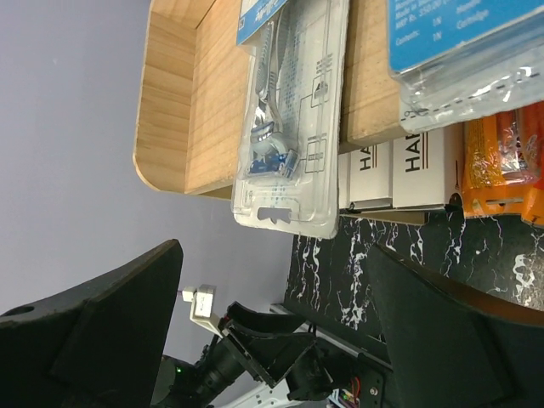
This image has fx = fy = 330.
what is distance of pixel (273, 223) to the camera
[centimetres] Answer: 19.5 centimetres.
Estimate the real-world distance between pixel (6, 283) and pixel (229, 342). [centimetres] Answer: 49.7 centimetres.
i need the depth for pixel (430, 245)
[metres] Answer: 0.567 metres.
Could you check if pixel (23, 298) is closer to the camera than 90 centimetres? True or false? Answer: True.
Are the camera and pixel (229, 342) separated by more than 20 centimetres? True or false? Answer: True.
